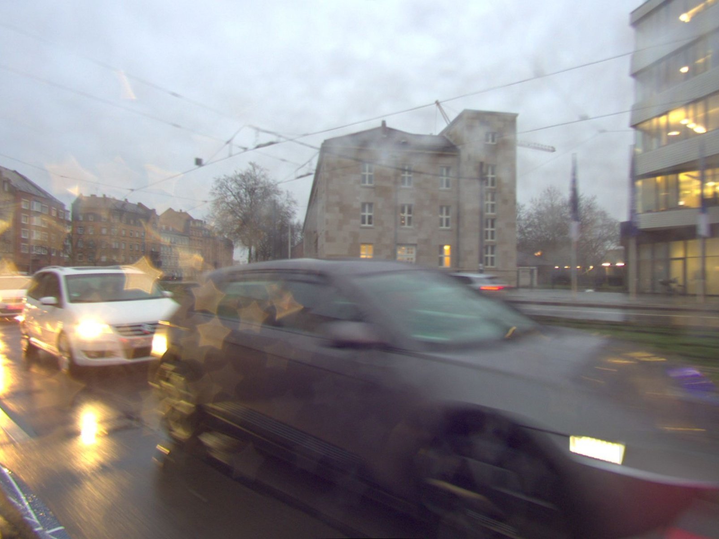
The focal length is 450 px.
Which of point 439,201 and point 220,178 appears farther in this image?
point 220,178

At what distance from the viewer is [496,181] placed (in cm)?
3979

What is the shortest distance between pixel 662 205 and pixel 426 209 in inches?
706

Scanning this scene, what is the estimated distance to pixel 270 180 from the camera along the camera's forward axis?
67671 mm

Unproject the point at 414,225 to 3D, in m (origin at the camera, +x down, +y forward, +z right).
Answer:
(-3.86, 40.04, 5.00)

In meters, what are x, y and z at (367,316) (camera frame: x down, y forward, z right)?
(0.40, 3.92, 0.08)

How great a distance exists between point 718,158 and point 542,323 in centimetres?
3190

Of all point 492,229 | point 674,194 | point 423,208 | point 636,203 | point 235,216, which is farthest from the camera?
point 235,216

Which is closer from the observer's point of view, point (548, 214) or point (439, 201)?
point (439, 201)

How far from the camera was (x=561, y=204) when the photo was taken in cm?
6445

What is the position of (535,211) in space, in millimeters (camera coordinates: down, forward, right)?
(-8165, 63863, 25464)

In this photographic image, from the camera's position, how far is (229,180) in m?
65.7

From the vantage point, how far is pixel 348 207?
39.1m

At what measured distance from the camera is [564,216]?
66.4 meters

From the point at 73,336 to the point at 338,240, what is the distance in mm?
32719

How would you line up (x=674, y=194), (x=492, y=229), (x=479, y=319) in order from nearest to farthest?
(x=479, y=319) < (x=674, y=194) < (x=492, y=229)

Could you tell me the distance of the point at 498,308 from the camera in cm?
354

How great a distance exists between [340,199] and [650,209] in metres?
23.7

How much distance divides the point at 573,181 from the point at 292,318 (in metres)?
21.0

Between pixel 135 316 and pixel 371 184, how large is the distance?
37.8m

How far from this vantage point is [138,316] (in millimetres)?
6902

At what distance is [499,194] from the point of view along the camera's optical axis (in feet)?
130

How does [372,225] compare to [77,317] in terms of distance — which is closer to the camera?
[77,317]
